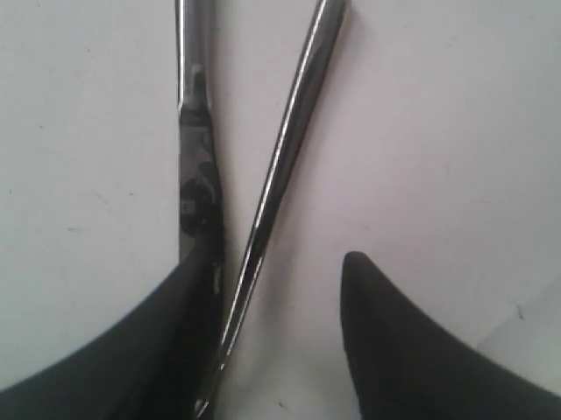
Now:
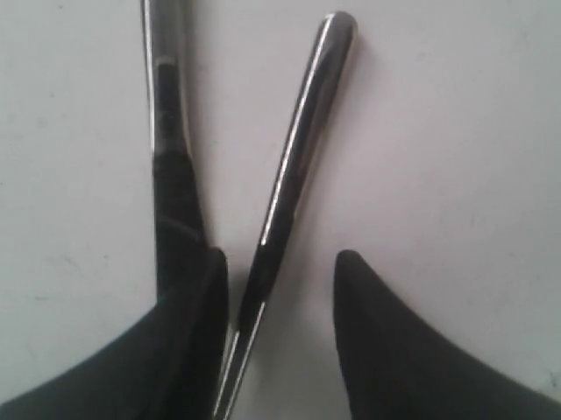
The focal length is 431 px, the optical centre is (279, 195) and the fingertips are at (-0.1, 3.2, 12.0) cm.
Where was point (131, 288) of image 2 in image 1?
[156, 223]
